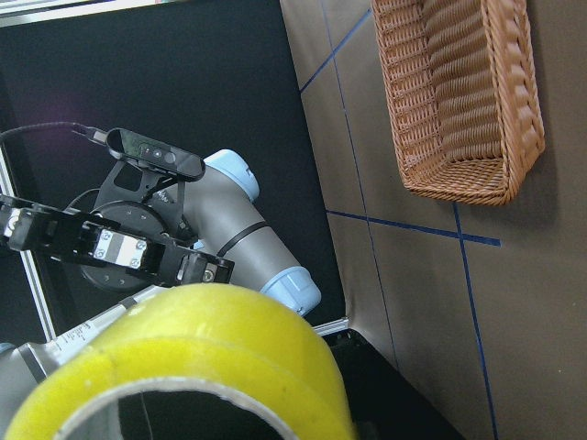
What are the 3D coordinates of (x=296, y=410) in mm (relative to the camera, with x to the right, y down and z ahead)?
(0, 44, 96)

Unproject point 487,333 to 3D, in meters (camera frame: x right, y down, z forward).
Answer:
(0.286, 0.170, 0.628)

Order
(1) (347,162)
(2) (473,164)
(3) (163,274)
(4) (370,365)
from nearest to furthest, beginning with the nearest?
(3) (163,274)
(2) (473,164)
(1) (347,162)
(4) (370,365)

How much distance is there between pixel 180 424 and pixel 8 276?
143.9 cm

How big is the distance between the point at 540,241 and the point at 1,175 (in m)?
1.377

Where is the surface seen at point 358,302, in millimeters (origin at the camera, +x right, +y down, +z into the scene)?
(193, 254, 1289)

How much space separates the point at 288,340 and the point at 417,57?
1.861 ft

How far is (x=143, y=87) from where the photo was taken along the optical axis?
1.309 metres

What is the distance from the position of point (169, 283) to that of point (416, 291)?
63.5cm

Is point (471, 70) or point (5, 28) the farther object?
point (5, 28)

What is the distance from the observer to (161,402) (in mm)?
101

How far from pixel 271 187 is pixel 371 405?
72.0cm

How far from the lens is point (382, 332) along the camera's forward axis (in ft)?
3.687

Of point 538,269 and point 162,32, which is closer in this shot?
point 538,269

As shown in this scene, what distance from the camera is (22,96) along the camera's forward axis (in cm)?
126.3

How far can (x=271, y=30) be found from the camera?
1.347 metres

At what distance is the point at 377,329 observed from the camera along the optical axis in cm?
116.6

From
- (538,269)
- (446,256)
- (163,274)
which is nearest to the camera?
(163,274)

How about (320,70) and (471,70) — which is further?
(320,70)

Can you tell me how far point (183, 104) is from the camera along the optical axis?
1331 millimetres

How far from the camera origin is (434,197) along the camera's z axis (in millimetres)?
548

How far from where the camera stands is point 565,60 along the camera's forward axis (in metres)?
0.385

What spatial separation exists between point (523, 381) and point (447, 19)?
0.485 metres
